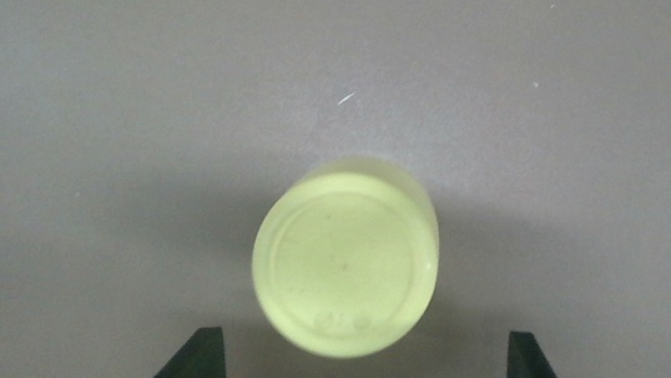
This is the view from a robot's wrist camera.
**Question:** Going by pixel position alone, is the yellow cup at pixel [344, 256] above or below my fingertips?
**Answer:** above

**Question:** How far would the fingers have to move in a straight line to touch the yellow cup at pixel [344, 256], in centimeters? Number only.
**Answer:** 3.9

